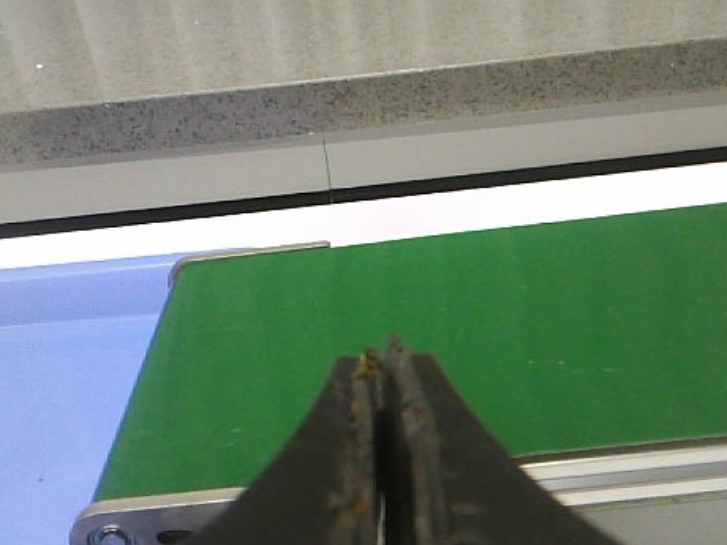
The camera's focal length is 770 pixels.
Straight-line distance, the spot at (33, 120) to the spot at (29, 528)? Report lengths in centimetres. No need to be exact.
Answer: 30 centimetres.
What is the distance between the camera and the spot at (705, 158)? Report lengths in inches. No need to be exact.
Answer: 22 inches.
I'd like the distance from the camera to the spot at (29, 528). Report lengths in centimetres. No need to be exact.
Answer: 34 centimetres.
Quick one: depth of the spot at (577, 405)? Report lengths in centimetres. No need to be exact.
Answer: 27 centimetres.
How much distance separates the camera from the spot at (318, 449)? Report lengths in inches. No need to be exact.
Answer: 4 inches.
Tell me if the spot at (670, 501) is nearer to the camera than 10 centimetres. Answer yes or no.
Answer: No.
